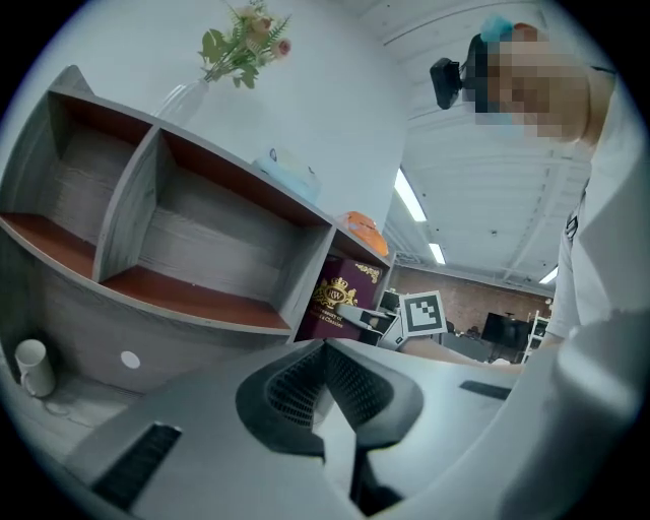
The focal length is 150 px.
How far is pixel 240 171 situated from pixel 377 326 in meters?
0.323

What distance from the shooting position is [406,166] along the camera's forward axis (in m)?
1.744

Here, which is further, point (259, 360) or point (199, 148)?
point (199, 148)

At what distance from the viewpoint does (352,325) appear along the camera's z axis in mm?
285

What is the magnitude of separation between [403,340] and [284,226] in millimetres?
334

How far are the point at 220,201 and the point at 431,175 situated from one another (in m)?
2.408

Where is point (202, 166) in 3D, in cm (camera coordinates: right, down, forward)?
(-19.8, -15.4, 18.5)

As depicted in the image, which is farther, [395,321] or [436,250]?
[436,250]

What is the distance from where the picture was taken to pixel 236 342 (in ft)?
1.052

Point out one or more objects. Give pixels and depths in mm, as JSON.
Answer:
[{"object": "book", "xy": [340, 298], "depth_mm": 304}]

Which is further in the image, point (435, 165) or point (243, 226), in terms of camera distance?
point (435, 165)

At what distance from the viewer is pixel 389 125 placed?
57.1cm

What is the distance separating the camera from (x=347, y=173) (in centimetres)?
45.5

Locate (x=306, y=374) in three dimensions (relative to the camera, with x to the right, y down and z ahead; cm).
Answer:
(-1.2, 7.0, 8.2)

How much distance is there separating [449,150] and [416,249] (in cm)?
322.9

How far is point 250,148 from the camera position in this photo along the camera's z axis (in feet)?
0.899

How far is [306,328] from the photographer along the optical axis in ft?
1.017

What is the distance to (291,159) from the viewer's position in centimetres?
23.8
